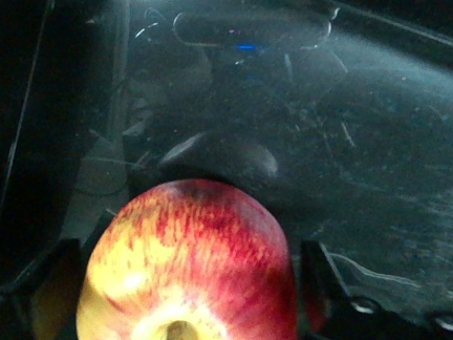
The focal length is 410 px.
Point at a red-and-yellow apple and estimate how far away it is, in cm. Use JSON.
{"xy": [190, 277], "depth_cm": 10.9}
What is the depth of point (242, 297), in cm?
10.9
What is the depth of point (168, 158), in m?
0.169
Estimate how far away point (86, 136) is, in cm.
17.1
